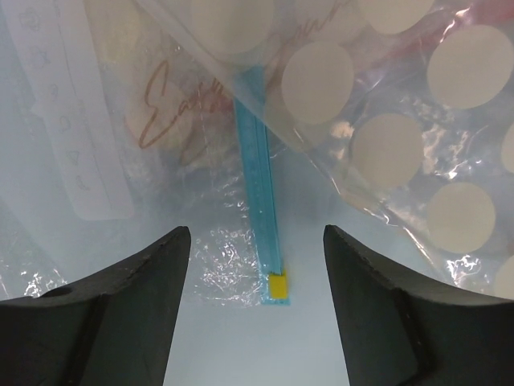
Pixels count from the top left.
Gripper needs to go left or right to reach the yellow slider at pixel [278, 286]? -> right
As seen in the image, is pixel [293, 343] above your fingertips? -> no
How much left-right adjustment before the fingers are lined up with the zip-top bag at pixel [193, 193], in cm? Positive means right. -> -3
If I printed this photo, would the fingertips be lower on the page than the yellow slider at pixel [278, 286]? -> no
